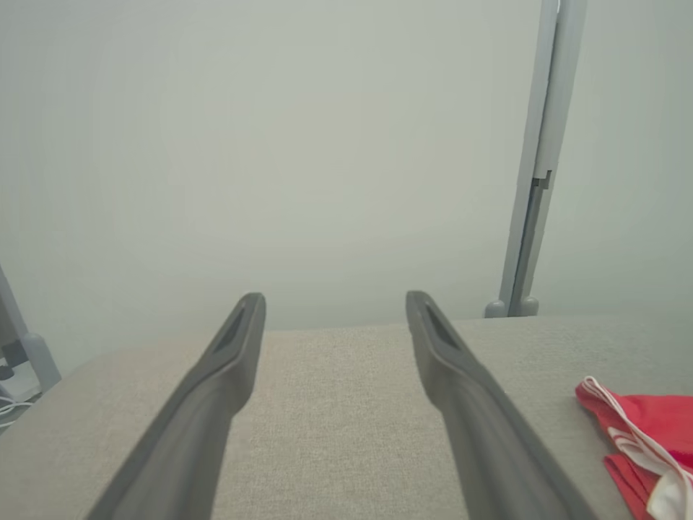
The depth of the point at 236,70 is 56.9 cm.
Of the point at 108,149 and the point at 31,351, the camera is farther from the point at 31,351.
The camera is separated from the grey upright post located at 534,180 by 67.9 cm.
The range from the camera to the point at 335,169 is 63.3 cm.
